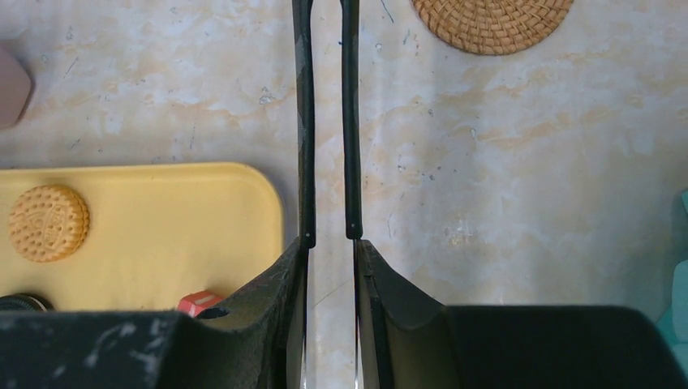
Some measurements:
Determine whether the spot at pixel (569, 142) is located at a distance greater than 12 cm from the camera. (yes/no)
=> yes
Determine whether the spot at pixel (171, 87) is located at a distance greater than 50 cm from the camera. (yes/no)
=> no
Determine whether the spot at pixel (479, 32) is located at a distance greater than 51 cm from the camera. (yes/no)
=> no
